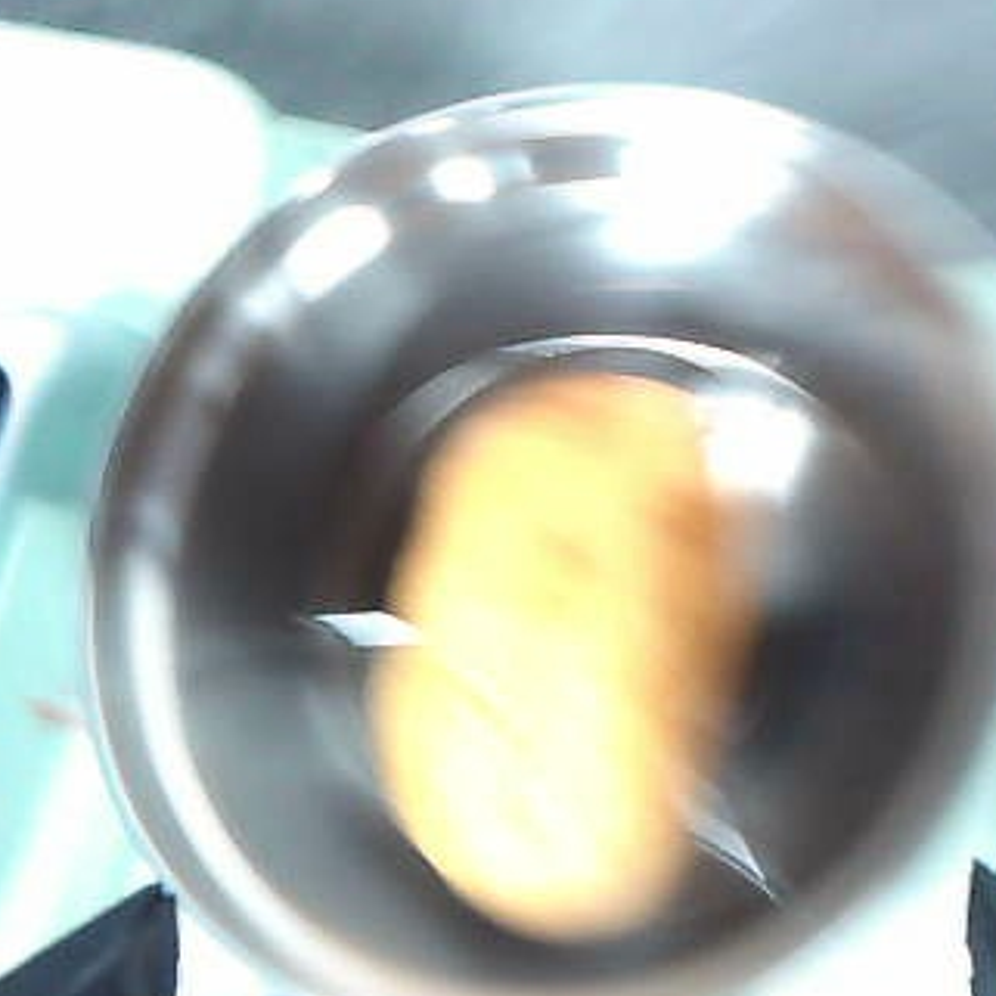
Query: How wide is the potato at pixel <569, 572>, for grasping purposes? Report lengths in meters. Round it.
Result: Around 0.06 meters.
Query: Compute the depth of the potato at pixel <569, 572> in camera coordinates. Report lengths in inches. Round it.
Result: Around 8 inches.
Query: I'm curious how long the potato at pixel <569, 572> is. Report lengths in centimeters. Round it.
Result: Around 9 centimeters.
